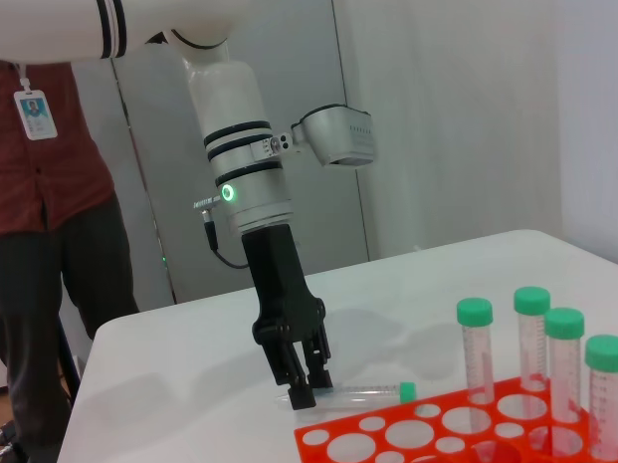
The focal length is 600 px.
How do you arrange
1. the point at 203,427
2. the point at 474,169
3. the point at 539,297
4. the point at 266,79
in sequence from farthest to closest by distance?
the point at 266,79 > the point at 474,169 > the point at 203,427 > the point at 539,297

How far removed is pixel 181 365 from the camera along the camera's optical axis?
0.710 m

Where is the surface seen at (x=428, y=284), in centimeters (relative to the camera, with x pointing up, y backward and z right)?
(-7.2, -82.1, 16.3)

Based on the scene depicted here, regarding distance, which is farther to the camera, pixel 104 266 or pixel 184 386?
pixel 104 266

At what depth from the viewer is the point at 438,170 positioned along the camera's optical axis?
4.333 feet

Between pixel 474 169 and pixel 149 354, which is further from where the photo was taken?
pixel 474 169

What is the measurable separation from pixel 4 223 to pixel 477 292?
3.035 feet

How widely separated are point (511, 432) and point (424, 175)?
1012mm

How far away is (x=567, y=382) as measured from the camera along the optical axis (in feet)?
1.286

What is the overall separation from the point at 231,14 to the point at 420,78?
850 mm

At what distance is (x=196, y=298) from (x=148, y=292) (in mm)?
145

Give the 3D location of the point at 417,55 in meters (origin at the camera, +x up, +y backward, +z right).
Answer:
(0.376, -1.287, 0.231)

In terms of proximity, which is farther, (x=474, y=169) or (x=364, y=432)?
(x=474, y=169)

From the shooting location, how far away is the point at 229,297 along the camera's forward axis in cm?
89.7

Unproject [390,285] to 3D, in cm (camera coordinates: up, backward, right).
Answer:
(-7.5, -83.8, 11.4)

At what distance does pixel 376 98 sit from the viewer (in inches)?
60.72

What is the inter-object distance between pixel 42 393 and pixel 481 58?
1.121m

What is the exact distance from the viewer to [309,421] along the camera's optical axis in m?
0.561

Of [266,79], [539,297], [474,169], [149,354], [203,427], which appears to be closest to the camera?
[539,297]

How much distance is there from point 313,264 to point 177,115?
61.4 cm

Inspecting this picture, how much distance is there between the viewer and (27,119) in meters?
1.160

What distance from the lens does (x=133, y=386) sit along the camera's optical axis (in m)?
0.683

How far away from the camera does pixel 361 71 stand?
1601 millimetres
